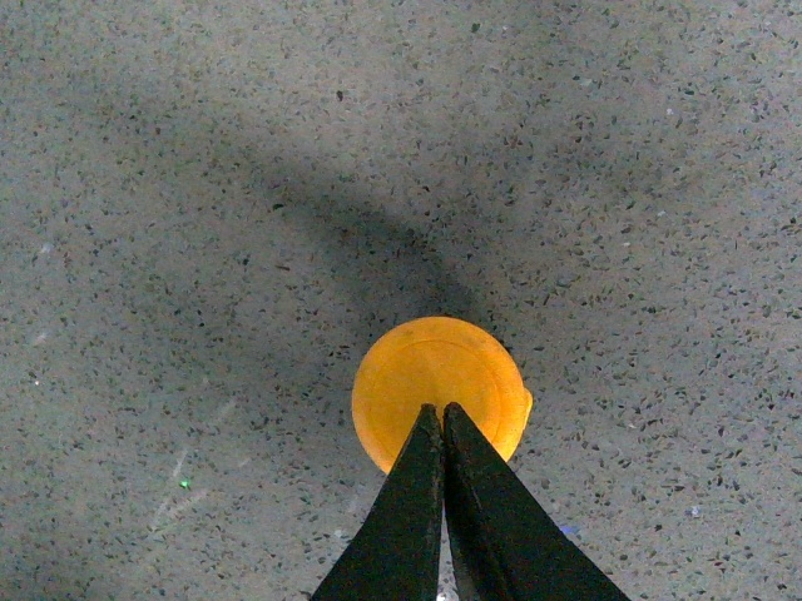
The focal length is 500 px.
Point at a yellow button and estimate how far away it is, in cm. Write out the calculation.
Pixel: (439, 362)
Opposite edges: (352, 400), (521, 382)
Size in the image = √((521 - 352)² + (400 - 382)²) = 170 px
Actual size ≈ 3.6 cm
Depth = focal length × actual size / size in the image = 500 × 3.6 / 170 = 10.6 cm
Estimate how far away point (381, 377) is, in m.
0.106
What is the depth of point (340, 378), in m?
0.179
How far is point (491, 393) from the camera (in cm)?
10.2
